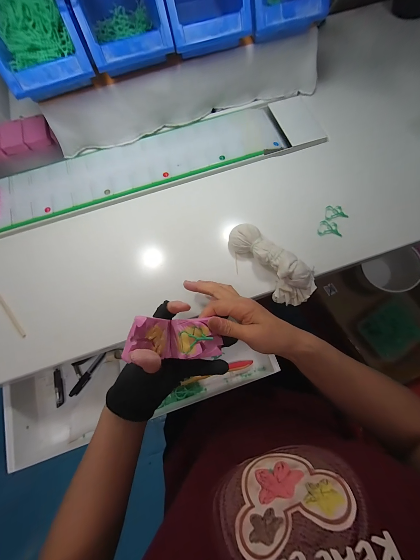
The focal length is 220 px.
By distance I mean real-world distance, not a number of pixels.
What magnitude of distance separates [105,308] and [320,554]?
650 mm

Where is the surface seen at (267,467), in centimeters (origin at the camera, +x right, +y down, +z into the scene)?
(5.8, 18.9, 22.1)

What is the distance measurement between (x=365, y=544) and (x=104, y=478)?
24.6 cm

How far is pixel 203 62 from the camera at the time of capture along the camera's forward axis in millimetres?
383

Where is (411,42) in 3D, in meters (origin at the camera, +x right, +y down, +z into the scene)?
(0.548, -0.646, 0.596)

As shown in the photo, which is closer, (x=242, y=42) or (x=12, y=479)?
(x=242, y=42)

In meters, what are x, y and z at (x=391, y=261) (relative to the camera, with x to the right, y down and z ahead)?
(0.501, -0.051, 0.605)

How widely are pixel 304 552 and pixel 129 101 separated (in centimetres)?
60.0

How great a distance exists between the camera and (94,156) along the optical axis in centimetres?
44.6

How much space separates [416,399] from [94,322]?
2.250ft

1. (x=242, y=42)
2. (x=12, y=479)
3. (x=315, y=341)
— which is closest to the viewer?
(x=315, y=341)

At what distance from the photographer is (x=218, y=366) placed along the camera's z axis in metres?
0.262

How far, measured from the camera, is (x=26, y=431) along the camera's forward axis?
1.215ft

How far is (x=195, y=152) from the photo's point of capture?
0.434 metres

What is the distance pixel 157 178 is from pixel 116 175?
8.2 cm

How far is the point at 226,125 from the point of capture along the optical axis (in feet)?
1.472

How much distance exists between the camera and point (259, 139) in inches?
17.55

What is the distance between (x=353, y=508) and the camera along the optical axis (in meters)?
0.166

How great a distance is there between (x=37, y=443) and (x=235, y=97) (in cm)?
76.2

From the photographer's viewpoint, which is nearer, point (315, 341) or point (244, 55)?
point (315, 341)

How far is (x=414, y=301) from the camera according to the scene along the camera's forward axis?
23.02 inches

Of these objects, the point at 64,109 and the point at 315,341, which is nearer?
the point at 315,341

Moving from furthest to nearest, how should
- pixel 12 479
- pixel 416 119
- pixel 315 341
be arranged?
pixel 12 479 > pixel 416 119 > pixel 315 341
